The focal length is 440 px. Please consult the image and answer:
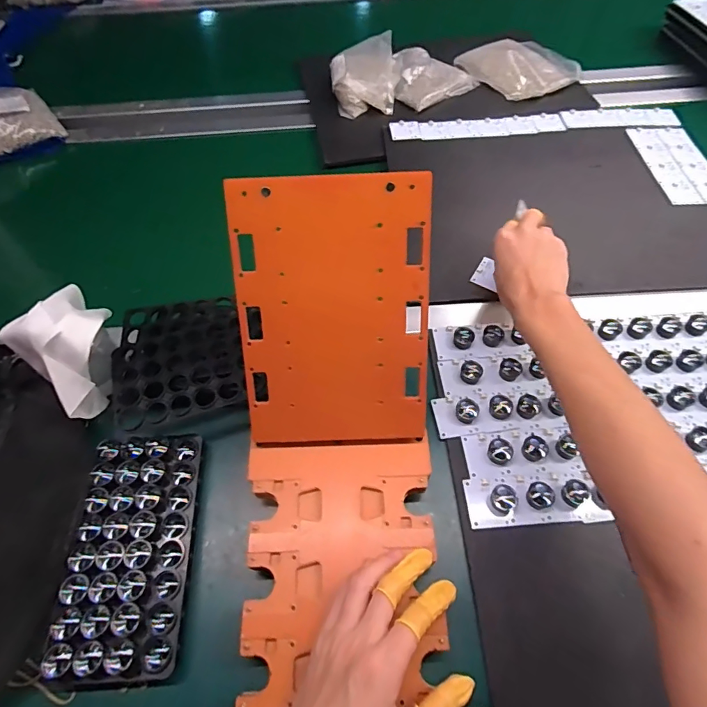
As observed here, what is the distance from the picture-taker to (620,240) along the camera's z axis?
0.62m

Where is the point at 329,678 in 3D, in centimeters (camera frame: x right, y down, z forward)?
(-1.7, 21.9, 30.8)

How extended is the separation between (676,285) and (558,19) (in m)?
0.93

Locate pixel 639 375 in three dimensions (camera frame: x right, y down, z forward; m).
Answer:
(0.309, 0.023, 0.493)

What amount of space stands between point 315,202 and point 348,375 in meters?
0.15

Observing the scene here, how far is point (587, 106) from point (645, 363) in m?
0.51

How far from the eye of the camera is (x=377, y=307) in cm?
37.6

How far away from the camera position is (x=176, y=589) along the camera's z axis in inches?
14.93

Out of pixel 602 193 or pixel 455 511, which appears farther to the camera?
pixel 602 193

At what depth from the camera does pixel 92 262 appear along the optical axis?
93.4 centimetres

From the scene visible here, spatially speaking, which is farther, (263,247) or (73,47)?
(73,47)

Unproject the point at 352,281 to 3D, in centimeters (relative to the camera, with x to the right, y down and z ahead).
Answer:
(-0.2, -6.0, 36.7)

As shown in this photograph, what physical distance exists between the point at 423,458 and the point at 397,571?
104mm

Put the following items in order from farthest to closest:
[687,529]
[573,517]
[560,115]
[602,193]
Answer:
[560,115] > [602,193] > [573,517] > [687,529]

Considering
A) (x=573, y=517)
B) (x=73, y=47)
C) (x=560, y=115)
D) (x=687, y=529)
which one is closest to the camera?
(x=687, y=529)

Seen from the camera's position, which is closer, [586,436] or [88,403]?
[586,436]

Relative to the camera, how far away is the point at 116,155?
0.79 metres

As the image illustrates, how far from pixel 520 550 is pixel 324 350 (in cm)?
26.3

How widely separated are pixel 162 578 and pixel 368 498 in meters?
0.19

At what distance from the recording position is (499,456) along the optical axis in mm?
446

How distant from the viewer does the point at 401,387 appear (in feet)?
1.31

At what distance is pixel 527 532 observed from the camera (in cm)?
43.0

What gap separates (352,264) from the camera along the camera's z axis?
36.1 centimetres
